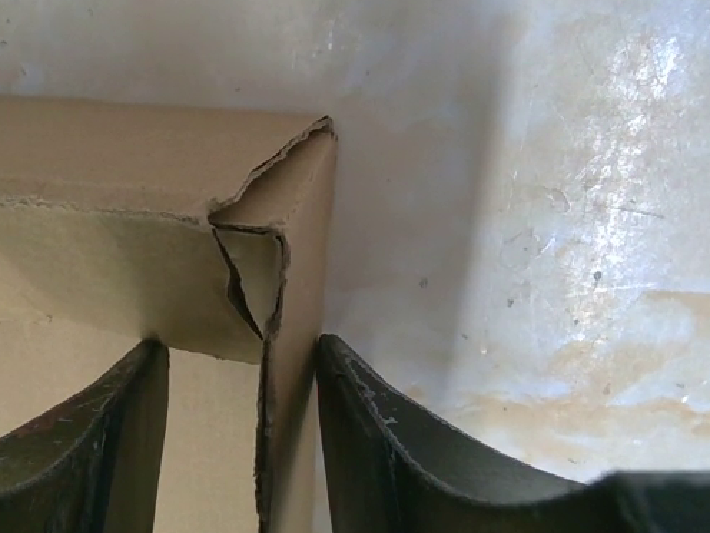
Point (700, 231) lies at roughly 5.2 inches from the camera.
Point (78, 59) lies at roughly 5.5 inches from the camera.
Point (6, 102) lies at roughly 5.5 inches from the camera.
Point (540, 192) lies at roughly 5.3 inches from the camera.
